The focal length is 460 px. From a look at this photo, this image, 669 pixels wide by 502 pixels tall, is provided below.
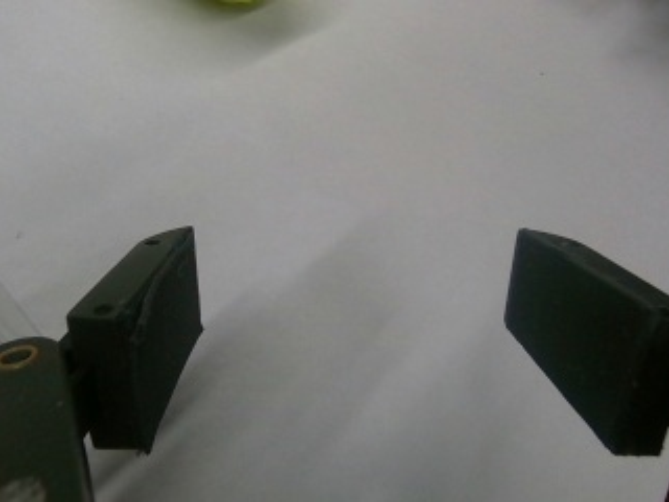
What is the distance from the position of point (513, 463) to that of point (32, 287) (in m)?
0.142

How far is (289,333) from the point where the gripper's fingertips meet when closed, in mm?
33

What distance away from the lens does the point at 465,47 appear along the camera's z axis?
0.721 ft

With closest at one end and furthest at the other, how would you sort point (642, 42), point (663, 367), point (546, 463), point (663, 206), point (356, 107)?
point (663, 367)
point (546, 463)
point (356, 107)
point (663, 206)
point (642, 42)

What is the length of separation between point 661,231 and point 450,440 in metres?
0.137

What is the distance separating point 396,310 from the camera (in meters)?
0.144

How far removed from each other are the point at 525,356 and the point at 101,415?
127mm

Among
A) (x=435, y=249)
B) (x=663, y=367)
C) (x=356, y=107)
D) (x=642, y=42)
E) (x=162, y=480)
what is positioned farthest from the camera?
(x=642, y=42)

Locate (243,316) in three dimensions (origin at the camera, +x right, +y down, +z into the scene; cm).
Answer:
(-2.6, 1.9, 12.9)

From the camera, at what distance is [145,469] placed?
4.14 inches

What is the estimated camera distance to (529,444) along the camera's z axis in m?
0.136

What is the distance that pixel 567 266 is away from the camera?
0.085 metres

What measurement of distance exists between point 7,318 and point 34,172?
1.81 inches

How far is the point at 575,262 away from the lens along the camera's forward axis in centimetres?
8.4

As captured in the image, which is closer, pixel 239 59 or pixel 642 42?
pixel 239 59

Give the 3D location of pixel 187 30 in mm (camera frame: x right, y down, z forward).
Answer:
(-58, -87, 174)

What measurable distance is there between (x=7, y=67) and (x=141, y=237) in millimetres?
79

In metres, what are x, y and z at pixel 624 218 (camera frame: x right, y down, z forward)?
(0.119, -0.013, 0.193)

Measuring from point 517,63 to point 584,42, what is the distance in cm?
5.8

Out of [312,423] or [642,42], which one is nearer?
[312,423]

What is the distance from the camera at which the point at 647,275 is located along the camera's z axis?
0.182m

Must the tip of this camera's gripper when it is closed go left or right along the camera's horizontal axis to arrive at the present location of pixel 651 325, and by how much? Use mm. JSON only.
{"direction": "right", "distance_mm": 43}

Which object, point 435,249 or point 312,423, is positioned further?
point 435,249

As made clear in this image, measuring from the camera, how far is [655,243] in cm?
19.1

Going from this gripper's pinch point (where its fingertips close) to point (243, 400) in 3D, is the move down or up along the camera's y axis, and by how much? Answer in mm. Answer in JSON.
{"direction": "down", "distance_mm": 38}

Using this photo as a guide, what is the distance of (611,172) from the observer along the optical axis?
0.672 ft

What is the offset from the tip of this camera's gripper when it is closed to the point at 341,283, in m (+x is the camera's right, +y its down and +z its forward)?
(-0.001, 0.008, 0.031)
